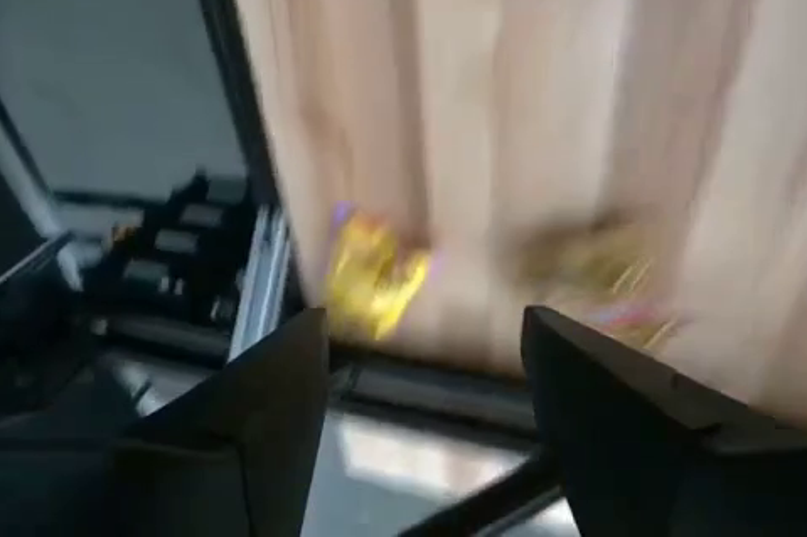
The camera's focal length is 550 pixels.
how much left or right till im lined up with the yellow candy at (374, 273)
15 millimetres to the left
which way to nudge the arm for the brown-gold candy at (592, 268), left or right
right
What's the remaining forward stroke to the brown-gold candy at (592, 268)?
171 millimetres
